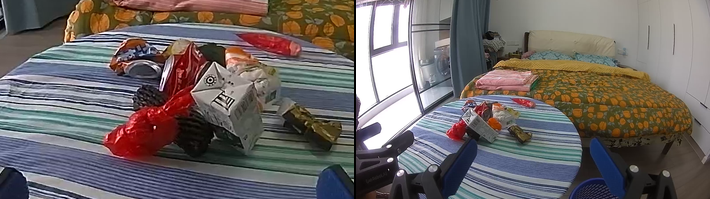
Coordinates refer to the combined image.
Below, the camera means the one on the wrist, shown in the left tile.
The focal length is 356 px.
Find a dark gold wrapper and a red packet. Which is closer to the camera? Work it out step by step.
Dark gold wrapper: at (309, 126), depth ≈ 40.3 cm
Red packet: at (269, 45), depth ≈ 61.5 cm
Comparison: 40.3 < 61.5
Closer to the camera: dark gold wrapper
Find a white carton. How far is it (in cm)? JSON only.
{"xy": [228, 106], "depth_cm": 30.8}
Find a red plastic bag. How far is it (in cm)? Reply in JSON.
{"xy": [141, 133], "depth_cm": 37.0}
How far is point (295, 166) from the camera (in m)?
0.376
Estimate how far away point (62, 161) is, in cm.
38.8
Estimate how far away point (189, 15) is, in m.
0.762
